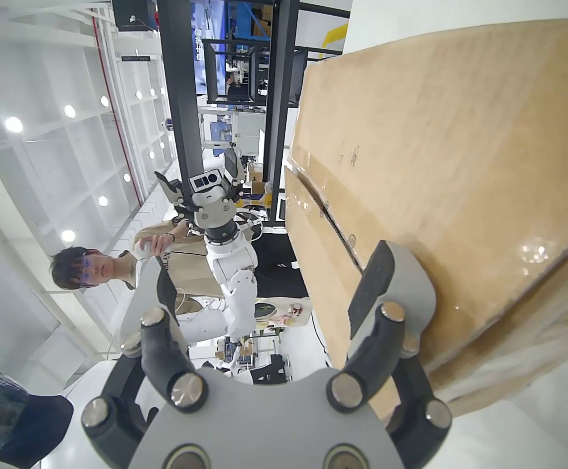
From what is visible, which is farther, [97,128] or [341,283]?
[97,128]

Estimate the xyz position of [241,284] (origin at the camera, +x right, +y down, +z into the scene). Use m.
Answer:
(-0.085, 0.118, 0.482)

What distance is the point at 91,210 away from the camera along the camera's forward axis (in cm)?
369.0

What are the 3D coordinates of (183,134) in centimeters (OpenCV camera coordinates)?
(-30.0, -30.6, 65.4)

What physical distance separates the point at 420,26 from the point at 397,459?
0.437 m

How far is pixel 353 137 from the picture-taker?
0.144 meters

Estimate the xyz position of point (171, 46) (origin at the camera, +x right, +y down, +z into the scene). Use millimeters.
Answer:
(-291, -510, 543)

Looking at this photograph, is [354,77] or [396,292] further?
[354,77]

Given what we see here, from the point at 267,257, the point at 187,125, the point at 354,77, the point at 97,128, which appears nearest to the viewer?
the point at 354,77

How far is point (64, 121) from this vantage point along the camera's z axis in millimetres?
3045

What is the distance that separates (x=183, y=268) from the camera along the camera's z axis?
980 millimetres

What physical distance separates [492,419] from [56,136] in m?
4.782

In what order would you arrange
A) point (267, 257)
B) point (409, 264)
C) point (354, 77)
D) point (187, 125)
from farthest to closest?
point (267, 257) > point (187, 125) > point (354, 77) > point (409, 264)

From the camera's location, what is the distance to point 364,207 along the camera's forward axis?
0.435ft

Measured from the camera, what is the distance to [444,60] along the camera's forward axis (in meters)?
0.080

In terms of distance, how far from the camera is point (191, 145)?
747 millimetres

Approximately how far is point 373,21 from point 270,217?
65.5cm

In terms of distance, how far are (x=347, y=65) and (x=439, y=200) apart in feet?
0.429

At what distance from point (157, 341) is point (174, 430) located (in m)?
0.028

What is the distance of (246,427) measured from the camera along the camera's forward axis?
51 mm

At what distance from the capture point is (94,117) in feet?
12.051

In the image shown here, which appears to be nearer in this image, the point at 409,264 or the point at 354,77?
the point at 409,264

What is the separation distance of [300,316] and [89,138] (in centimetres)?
472.2
